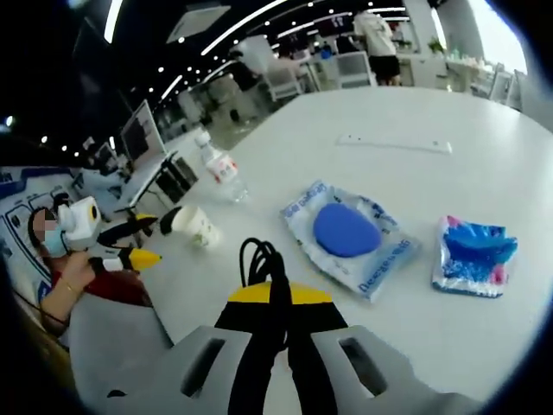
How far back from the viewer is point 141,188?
47.2 cm

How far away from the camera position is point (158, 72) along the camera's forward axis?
3037mm

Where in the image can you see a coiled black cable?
(263, 259)

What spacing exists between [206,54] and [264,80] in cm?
255.4

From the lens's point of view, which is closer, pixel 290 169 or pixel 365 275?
pixel 365 275

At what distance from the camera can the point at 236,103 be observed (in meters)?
4.07

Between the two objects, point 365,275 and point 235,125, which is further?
point 235,125

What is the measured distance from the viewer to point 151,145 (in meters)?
0.56

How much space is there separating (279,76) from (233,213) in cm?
285.7

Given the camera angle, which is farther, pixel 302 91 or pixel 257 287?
pixel 302 91

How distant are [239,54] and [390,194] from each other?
368.0 centimetres

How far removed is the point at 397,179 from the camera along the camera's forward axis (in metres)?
0.28

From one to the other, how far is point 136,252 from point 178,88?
17.612 feet

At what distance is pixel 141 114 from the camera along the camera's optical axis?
490mm

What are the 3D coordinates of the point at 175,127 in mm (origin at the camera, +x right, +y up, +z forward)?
(-2823, 2073, 4062)

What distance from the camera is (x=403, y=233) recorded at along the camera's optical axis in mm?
198

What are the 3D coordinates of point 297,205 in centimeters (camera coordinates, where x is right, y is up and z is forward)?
(3.0, -0.2, 31.7)

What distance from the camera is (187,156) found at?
1.75m
